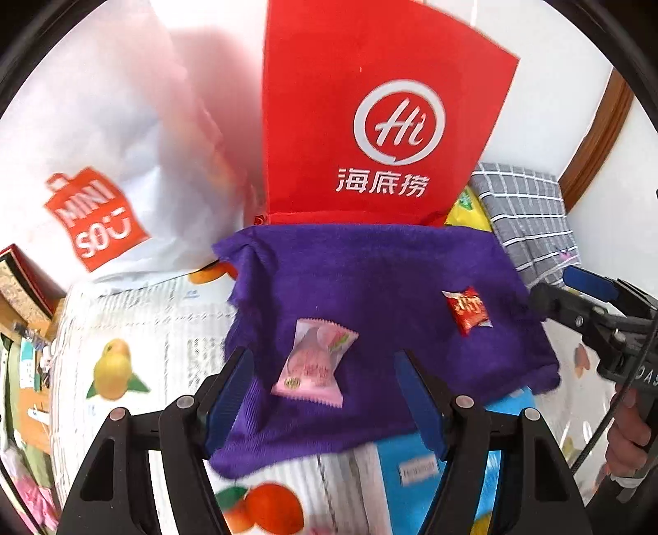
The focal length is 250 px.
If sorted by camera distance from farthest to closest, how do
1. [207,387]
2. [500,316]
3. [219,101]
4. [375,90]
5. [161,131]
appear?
[500,316]
[219,101]
[375,90]
[161,131]
[207,387]

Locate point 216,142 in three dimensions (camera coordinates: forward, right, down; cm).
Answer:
(18.7, -9.7, -12.9)

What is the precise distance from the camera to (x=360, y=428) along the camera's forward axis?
6.61 inches

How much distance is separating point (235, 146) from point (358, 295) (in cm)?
22.3

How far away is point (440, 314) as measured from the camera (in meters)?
0.250

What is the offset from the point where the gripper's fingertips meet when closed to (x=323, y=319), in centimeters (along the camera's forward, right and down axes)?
(10.2, -0.1, -0.4)

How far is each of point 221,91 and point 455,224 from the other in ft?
1.086

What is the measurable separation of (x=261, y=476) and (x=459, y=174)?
0.338 meters

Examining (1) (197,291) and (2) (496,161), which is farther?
(2) (496,161)

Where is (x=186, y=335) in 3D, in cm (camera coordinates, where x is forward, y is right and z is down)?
(20.7, -12.8, 4.6)

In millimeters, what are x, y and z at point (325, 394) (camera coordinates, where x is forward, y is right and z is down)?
(176, 1, 80)

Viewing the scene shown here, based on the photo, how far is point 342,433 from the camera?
0.156 meters

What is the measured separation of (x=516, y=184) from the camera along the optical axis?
1.053 feet

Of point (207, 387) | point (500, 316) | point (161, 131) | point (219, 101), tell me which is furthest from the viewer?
point (500, 316)

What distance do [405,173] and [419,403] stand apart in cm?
20.8

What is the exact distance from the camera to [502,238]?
0.286m

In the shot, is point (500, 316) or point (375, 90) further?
point (500, 316)

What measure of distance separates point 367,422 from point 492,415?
12.9 cm

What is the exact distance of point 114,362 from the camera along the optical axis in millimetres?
176

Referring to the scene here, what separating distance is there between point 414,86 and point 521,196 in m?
0.331

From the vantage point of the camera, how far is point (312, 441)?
0.145 m

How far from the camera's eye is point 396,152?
0.646ft

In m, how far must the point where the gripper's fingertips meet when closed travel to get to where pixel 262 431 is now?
0.074

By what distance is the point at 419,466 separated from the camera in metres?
0.118

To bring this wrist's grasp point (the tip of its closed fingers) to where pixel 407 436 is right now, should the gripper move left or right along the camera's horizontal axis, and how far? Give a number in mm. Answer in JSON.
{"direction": "right", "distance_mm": 53}

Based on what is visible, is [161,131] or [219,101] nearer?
[161,131]

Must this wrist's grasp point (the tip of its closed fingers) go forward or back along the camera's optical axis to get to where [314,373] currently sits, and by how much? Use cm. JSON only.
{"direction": "forward", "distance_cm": 5.0}
